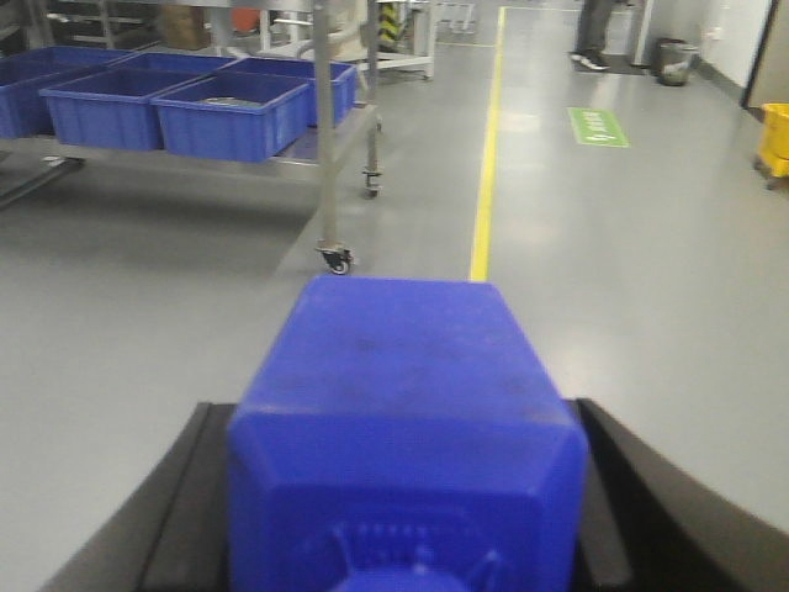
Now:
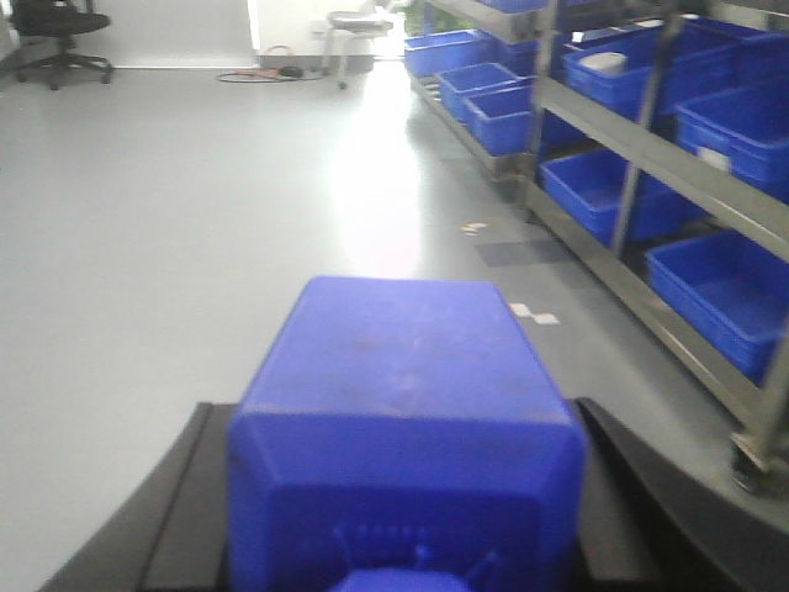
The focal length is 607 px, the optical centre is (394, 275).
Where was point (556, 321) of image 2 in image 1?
hidden
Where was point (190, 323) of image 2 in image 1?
[12, 343]
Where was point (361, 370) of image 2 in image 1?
moved
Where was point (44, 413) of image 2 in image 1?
out of view
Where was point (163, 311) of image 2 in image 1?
out of view
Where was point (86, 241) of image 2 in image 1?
out of view
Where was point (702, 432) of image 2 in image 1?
hidden
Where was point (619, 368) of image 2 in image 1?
hidden
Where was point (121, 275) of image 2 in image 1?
out of view
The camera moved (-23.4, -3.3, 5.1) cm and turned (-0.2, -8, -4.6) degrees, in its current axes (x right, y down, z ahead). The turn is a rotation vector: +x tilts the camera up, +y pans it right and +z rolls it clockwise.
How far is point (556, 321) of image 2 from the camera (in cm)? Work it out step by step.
Same point in image 1: hidden, so can't triangulate
Estimated depth ≈ 184.1 cm
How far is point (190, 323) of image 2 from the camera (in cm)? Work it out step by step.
Same point in image 1: (12, 343)
Lens distortion: small
Corrected for the turn = (12, 343) rotated by (0.2, 8, 4.6) degrees = (118, 311)
Parallax in x = 118 - 190 = -72 px
Pixels from centre = 118 - 394 = -276 px
Depth = (focal length * move right - pixels from centre * move ahead) / parallax = (607 * (-23.4) - (-276) * 5.1) / (-72) = (-14203.8 - (-1407.6)) / (-72) = -12796.2 / (-72) = 177.7 cm
